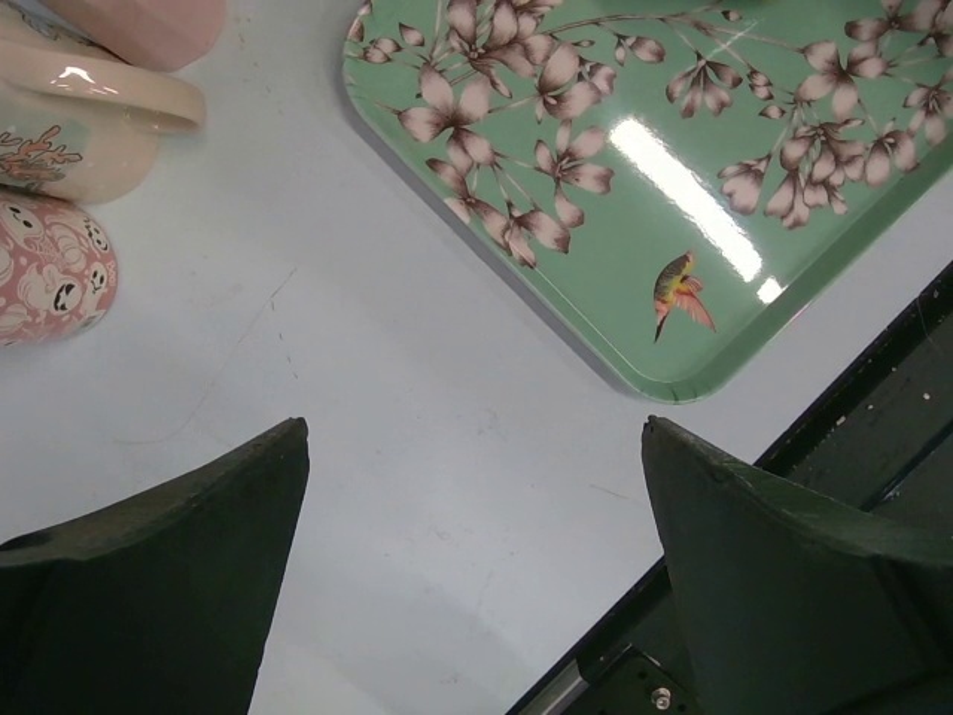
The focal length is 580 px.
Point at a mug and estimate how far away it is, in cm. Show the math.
Pixel: (57, 259)
Edge pixels: (58, 200), (58, 337)
Size in pixels = 337 - 200 = 137 px
Actual size: about 7.8 cm
Depth = focal length * actual size / size in pixels = 580 * 7.8 / 137 = 33.0 cm
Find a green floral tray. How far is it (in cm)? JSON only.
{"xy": [676, 164], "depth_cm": 35.2}
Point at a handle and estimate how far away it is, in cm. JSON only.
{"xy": [173, 103], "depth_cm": 29.1}
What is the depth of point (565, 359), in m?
0.375
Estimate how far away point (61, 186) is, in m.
0.309
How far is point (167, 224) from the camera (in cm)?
35.4
